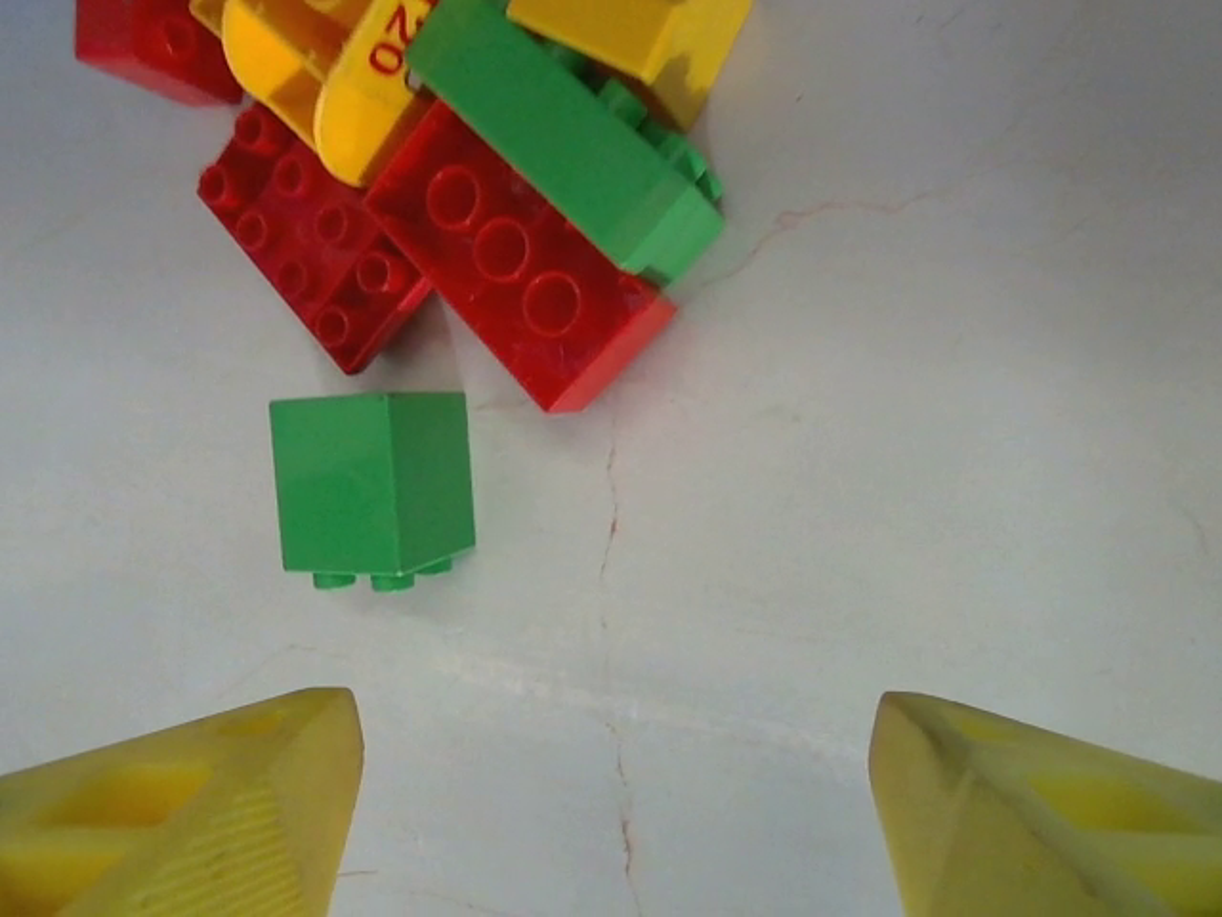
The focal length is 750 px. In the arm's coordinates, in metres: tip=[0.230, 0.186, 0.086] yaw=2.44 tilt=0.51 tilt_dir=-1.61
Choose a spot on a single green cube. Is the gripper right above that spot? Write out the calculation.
Single green cube: at (373, 484)
Going straight down, the gripper lands at: (728, 589)
Offset right in the image ≈ -0.070 m
Offset up in the image ≈ 0.024 m
Image right, in the arm's axes = (cos(yaw), sin(yaw)) = (cos(2.44), sin(2.44)) = (-0.764, 0.645)
Image up, in the arm's axes = (-sin(yaw), cos(yaw)) = (-0.645, -0.764)
Move = offset right × image right + offset up × image up = -0.070 × (-0.764, 0.645) + 0.024 × (-0.645, -0.764) = (0.038, -0.063) m
New position = tip + move = (0.230, 0.186) + (0.038, -0.063) = (0.268, 0.123) m
Distance to move = √(0.038² + (-0.063)²) = 0.074 m
Lined up (within 0.02 m)? 0.074 ≥ 0.02, so no
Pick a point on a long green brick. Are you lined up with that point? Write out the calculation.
Long green brick: at (564, 134)
Going straight down, the gripper lands at: (728, 589)
Offset right in the image ≈ -0.025 m
Offset up in the image ≈ 0.089 m
Image right, in the arm's axes = (cos(yaw), sin(yaw)) = (cos(2.44), sin(2.44)) = (-0.764, 0.645)
Image up, in the arm's axes = (-sin(yaw), cos(yaw)) = (-0.645, -0.764)
Move = offset right × image right + offset up × image up = -0.025 × (-0.764, 0.645) + 0.089 × (-0.645, -0.764) = (-0.038, -0.084) m
New position = tip + move = (0.230, 0.186) + (-0.038, -0.084) = (0.192, 0.102) m
Distance to move = √((-0.038)² + (-0.084)²) = 0.092 m
Lined up (within 0.02 m)? 0.092 ≥ 0.02, so no
